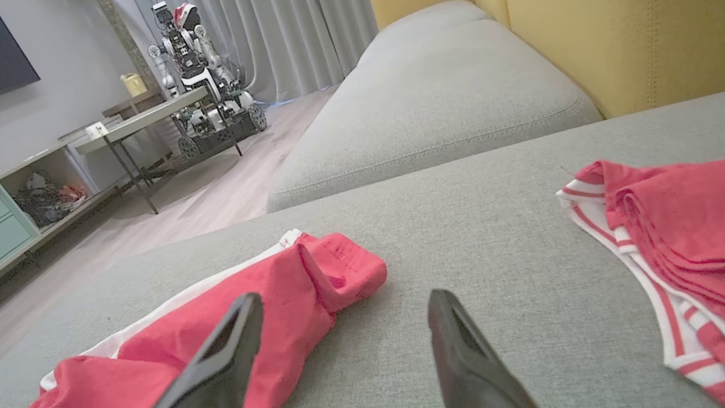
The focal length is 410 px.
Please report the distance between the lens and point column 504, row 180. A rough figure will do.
37cm

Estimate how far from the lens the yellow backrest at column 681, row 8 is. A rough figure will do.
48cm

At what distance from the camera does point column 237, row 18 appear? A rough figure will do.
322cm

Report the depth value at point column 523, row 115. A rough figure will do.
61cm

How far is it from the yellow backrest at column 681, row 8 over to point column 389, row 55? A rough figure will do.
94cm

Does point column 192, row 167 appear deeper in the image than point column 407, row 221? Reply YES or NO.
YES

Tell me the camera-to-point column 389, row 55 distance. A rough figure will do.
134cm

